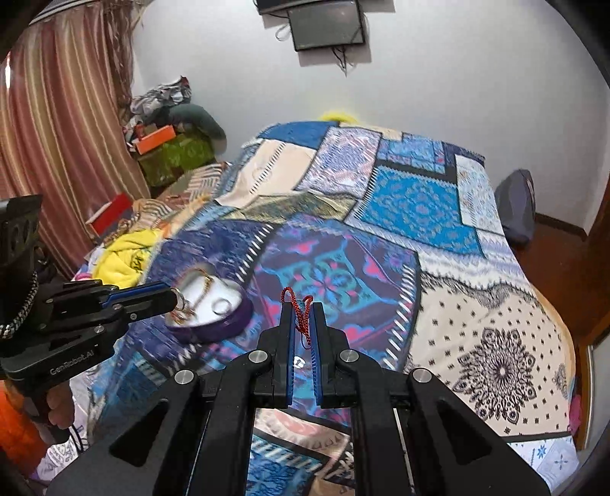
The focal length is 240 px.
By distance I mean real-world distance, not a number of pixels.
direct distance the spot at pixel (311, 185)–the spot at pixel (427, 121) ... 41 inches.
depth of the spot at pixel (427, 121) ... 41 inches.
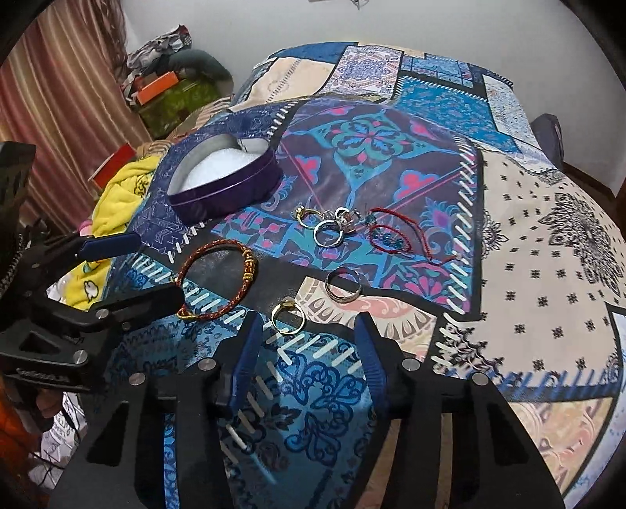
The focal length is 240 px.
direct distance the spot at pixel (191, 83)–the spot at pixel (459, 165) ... 68 inches.
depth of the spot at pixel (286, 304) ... 6 inches.
